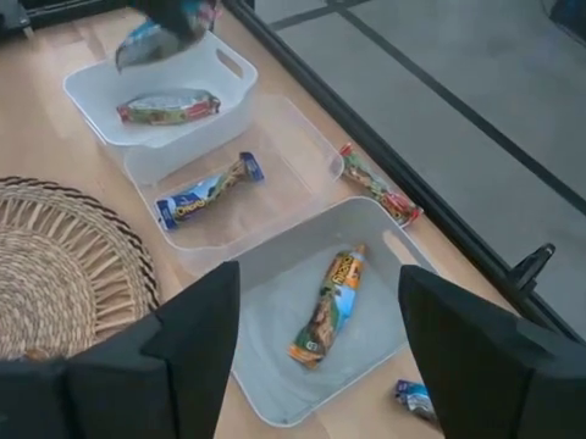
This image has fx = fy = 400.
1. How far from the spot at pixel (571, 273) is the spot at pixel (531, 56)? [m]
approximately 1.33 metres
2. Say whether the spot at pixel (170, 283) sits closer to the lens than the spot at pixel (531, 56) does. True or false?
true
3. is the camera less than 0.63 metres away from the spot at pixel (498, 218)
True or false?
false
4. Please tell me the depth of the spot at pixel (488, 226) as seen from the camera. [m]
approximately 1.50 metres
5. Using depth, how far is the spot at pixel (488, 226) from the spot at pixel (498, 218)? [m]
approximately 0.06 metres
